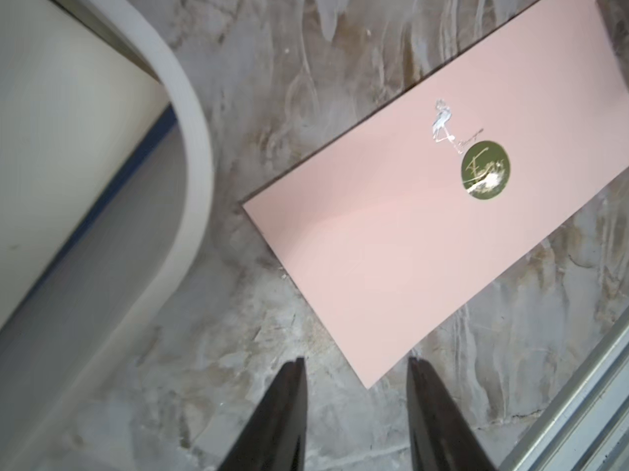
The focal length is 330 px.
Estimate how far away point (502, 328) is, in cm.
20.0
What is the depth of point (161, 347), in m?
0.151
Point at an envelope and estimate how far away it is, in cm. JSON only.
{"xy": [422, 202], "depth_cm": 17.9}
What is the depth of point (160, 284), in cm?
9.1
